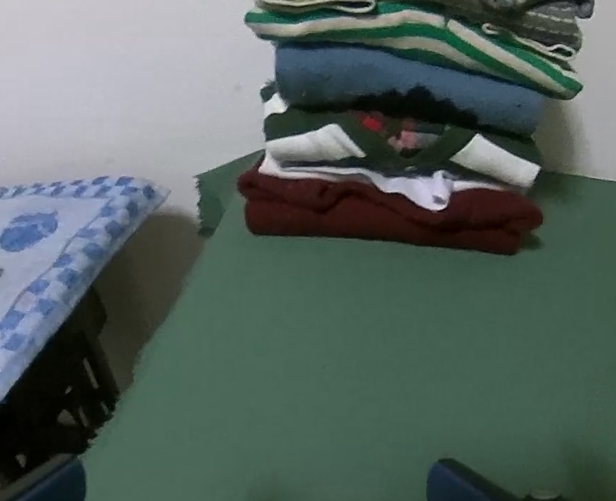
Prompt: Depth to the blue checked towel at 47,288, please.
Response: 43.9 cm.

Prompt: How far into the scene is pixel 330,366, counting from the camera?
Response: 34.9 cm.

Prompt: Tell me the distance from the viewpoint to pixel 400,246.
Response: 46.5 cm.

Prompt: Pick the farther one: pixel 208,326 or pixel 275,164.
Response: Pixel 275,164.

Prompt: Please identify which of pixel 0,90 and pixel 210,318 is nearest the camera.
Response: Pixel 210,318.

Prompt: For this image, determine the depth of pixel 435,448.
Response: 29.3 cm.

